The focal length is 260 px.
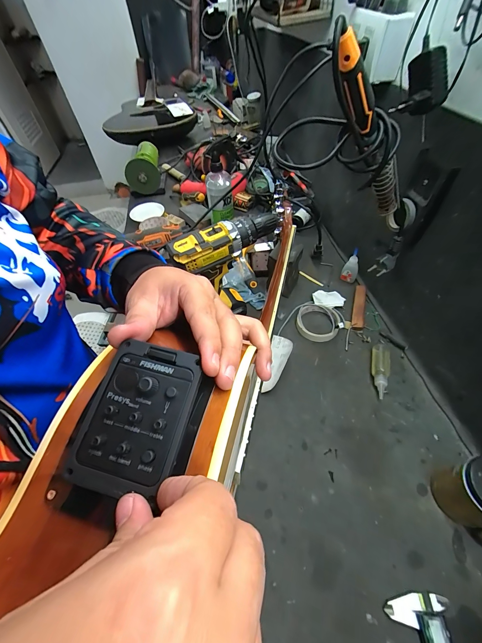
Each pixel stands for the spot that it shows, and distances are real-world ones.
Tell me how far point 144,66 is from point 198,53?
0.414m

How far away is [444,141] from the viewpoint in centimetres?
35.2

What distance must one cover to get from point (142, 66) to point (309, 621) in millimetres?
2774

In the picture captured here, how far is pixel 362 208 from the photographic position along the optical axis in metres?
0.557

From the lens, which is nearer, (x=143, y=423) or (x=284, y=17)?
(x=143, y=423)

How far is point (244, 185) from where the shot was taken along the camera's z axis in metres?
0.831

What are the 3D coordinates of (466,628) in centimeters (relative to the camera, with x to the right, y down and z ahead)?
(24.8, 33.7, 29.0)

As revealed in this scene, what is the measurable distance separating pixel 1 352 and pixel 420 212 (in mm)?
516

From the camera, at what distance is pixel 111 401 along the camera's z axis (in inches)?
5.90

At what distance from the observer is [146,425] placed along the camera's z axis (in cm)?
14.5

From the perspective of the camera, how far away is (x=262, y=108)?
1136mm

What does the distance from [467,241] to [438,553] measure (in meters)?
0.401

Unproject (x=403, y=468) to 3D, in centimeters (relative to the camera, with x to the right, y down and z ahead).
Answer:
(24.0, 21.6, 38.9)

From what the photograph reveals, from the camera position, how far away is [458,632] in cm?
28.8

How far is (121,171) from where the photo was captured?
86.38 inches

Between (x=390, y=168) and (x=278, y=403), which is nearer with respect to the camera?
(x=390, y=168)

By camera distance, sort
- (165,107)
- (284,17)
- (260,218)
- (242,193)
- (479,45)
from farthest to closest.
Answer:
(165,107) → (242,193) → (284,17) → (260,218) → (479,45)

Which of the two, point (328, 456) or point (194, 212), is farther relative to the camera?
point (194, 212)

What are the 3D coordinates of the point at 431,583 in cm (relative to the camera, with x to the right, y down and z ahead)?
(22.5, 30.9, 31.2)

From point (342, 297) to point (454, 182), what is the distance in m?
0.271

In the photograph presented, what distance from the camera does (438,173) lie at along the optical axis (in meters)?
0.364

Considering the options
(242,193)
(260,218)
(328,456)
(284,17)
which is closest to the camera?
(328,456)

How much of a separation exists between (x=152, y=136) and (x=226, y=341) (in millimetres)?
1233
